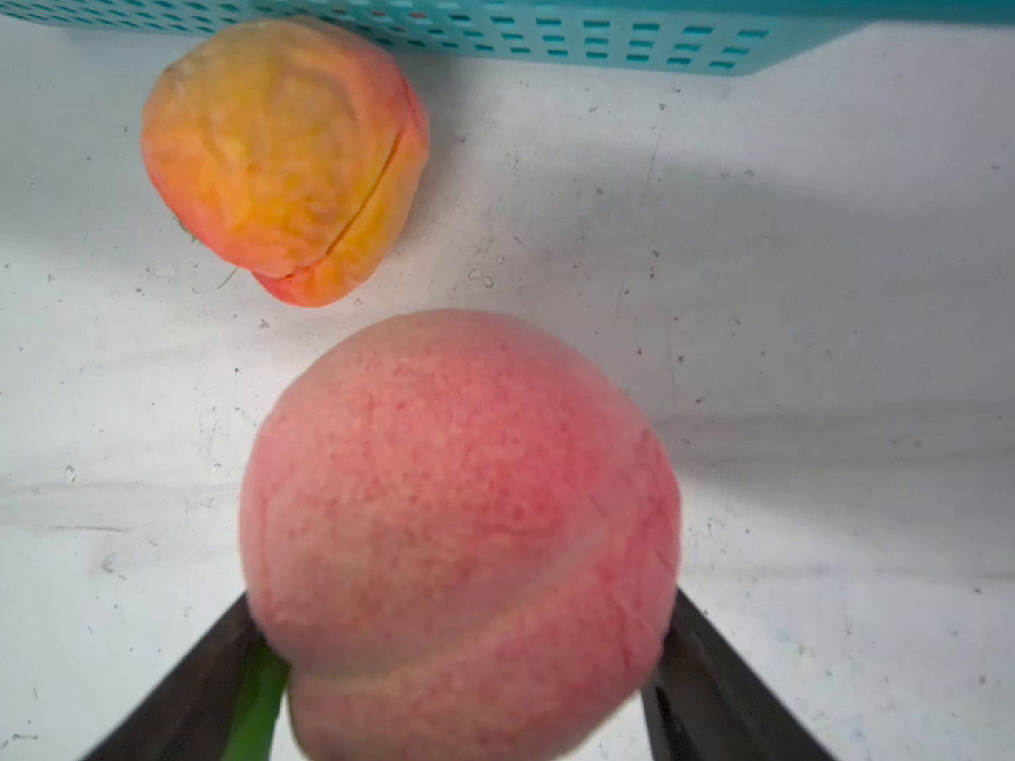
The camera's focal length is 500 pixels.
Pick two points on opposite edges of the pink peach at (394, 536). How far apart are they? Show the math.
Physical span ≈ 6.7 cm
Endpoints: (240, 536), (679, 536)
Span in the image = 679 − 240 = 439 px
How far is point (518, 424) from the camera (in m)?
0.073
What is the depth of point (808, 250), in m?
0.143
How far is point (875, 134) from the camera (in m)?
0.138
